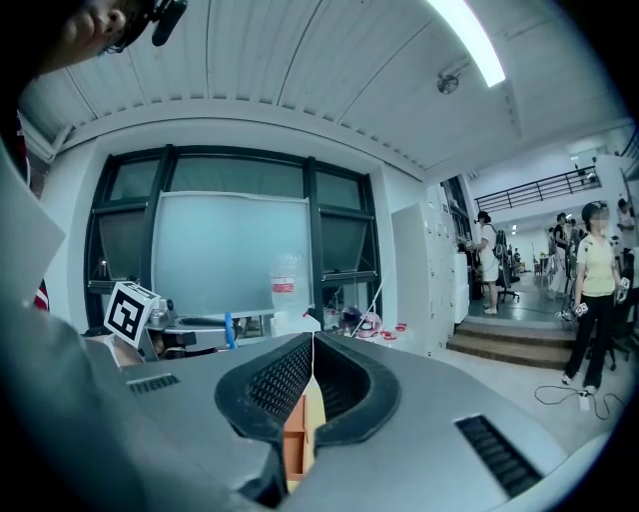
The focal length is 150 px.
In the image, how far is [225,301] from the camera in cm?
125.1

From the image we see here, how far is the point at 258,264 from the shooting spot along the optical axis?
1.405 m

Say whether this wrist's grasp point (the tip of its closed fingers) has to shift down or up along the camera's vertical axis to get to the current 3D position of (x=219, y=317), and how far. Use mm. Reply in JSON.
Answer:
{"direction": "down", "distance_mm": 499}

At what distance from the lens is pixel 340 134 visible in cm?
147.6

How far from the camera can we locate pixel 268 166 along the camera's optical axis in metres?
1.573

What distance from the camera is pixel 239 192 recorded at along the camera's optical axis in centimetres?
143.0

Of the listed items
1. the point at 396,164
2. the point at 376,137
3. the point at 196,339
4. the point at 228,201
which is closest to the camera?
the point at 196,339

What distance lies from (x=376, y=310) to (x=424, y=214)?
1342mm

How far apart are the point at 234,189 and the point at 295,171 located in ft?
2.494

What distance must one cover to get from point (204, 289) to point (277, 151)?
1653mm

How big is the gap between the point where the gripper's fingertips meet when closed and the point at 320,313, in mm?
1546

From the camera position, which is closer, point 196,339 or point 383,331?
point 196,339

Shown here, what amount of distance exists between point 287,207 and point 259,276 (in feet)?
2.560

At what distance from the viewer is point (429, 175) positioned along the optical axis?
6.962 feet

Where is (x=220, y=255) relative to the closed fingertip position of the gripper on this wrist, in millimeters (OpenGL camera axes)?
(-896, 73, -1158)

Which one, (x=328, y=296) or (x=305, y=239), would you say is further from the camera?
(x=328, y=296)

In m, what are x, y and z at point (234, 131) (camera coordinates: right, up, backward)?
(-0.820, 1.246, -1.120)

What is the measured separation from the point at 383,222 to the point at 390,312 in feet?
3.760

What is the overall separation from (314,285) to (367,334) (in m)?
0.821

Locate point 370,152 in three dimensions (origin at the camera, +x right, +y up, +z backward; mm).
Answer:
(702, 1376, -1681)

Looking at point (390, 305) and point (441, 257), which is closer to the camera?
point (441, 257)

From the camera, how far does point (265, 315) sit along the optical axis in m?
1.490

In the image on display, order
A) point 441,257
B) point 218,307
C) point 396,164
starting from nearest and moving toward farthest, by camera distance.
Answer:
point 218,307
point 441,257
point 396,164

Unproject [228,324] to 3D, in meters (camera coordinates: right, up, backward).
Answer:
(-0.134, -0.100, -0.197)

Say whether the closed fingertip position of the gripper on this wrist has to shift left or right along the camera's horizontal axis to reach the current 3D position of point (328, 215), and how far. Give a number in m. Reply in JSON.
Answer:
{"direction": "right", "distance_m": 0.143}

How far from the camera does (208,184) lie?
4.254ft

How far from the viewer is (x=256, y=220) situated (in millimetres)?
1425
